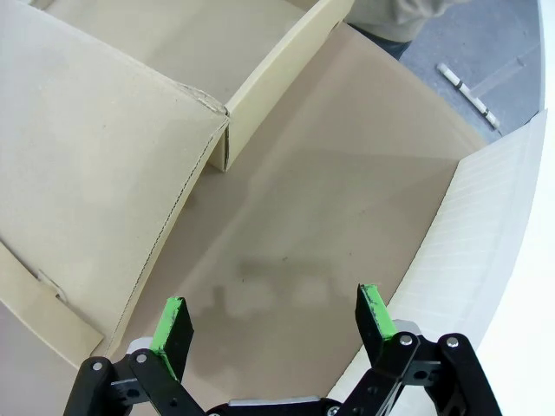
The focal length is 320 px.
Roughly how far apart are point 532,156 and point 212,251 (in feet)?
0.774

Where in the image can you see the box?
[105,147]

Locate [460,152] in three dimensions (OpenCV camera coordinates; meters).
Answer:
(0.175, -0.061, 0.256)

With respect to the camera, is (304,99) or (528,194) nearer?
(528,194)

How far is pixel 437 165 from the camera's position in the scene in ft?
0.842

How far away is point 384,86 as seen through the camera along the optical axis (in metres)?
0.265

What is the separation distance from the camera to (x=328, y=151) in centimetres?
25.9

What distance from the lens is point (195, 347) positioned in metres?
0.242

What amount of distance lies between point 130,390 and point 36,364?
10.02 inches

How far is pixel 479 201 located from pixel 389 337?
13.6 cm

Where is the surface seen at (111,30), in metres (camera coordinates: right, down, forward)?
(-0.150, -0.175, 0.232)

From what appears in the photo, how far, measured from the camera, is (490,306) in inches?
4.62

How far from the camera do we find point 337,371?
0.237 metres

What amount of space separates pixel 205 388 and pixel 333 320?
0.123 metres

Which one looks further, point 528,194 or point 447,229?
point 447,229

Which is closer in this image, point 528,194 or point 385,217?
point 528,194

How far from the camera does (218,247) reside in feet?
0.824

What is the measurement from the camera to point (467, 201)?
0.643ft
